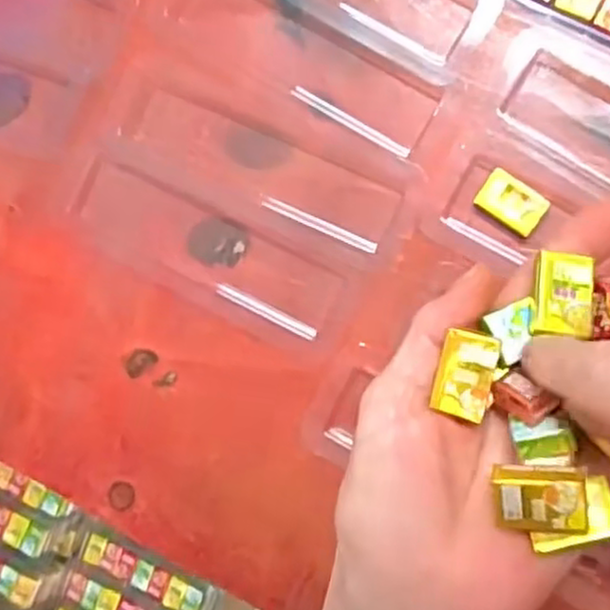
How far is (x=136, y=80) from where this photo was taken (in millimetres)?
315

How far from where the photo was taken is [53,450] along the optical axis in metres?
0.33

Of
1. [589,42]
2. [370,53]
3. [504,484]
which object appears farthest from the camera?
[370,53]

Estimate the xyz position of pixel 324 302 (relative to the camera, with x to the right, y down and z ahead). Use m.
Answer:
(0.009, -0.002, 0.296)

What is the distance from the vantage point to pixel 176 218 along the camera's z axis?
31.4 cm

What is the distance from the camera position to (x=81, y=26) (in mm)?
321

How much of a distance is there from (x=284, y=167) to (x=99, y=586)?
1.767 ft

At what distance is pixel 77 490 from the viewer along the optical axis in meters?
0.33

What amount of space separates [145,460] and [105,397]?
0.03 m

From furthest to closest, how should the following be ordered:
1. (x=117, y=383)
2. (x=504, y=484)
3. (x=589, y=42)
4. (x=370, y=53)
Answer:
(x=117, y=383) → (x=370, y=53) → (x=589, y=42) → (x=504, y=484)

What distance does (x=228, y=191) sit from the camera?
30.7cm

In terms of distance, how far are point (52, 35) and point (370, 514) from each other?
249 millimetres

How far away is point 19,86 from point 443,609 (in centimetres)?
27.8

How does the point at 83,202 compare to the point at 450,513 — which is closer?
the point at 450,513

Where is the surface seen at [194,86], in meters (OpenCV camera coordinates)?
(-0.047, -0.094, 0.307)

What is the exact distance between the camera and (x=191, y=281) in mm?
314

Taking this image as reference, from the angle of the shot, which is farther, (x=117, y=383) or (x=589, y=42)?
(x=117, y=383)

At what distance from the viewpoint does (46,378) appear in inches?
13.01

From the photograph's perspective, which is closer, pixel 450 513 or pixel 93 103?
pixel 450 513

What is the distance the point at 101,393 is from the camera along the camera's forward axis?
32.4 centimetres

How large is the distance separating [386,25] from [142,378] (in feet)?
0.59

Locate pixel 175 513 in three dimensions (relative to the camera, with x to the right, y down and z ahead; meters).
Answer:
(-0.053, 0.085, 0.314)

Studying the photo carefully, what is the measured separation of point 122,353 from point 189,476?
0.06m
